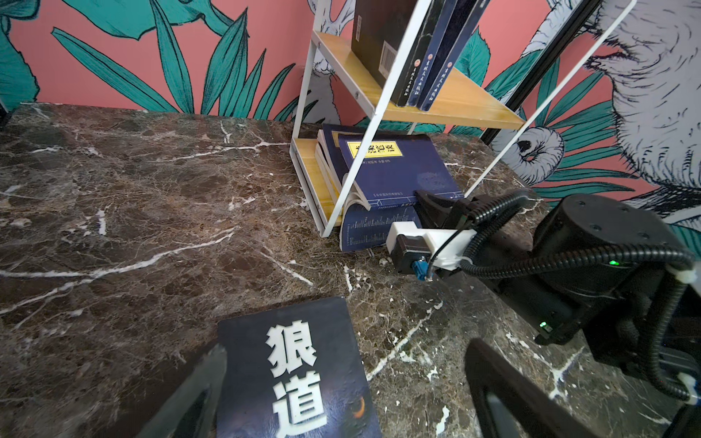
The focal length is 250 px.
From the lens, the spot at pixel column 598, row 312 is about 8.2 inches away.
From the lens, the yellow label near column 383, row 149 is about 15.5 inches away.
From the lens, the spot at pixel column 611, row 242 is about 6.6 inches away.
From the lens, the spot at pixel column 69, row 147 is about 14.1 inches away.
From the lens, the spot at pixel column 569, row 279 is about 7.6 inches away.
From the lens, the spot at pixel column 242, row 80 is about 19.4 inches away.
